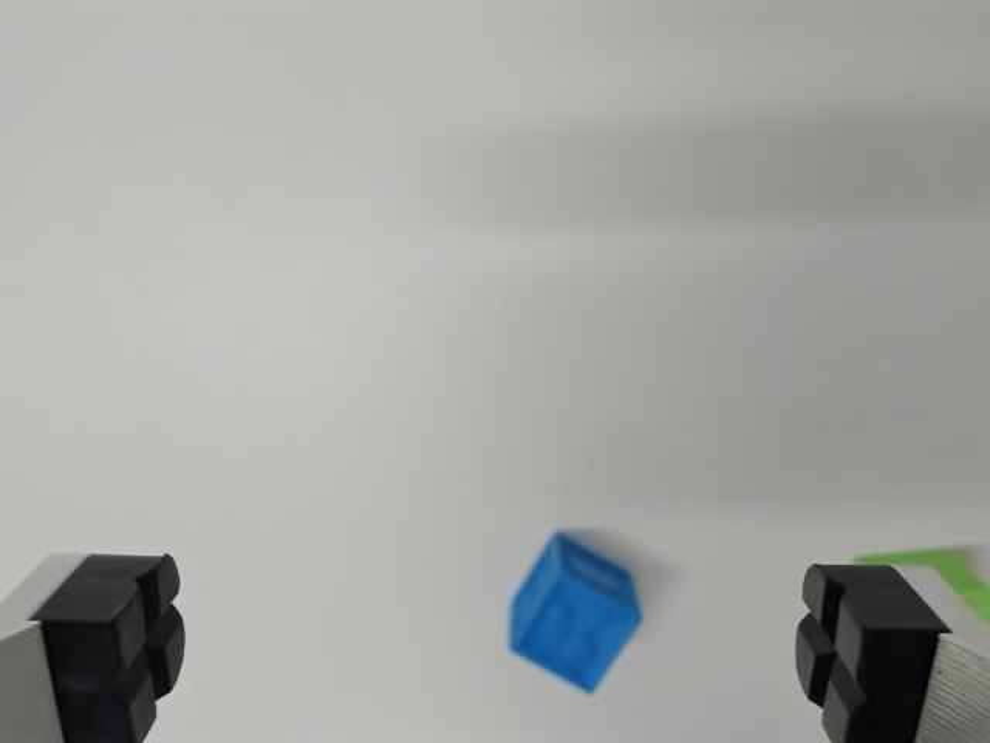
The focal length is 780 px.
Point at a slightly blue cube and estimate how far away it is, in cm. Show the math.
Position in the image: (576, 607)
Edges: (544, 668), (604, 560)
Apparent span = sqrt((604 - 544)^2 + (668 - 560)^2) = 124 px
Physical span ≈ 6.9 cm
Depth = focal length * physical span / apparent span = 780 * 6.9 / 124 = 43.4 cm
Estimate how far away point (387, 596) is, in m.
0.48
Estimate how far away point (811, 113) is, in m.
0.41
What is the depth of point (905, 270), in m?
0.43
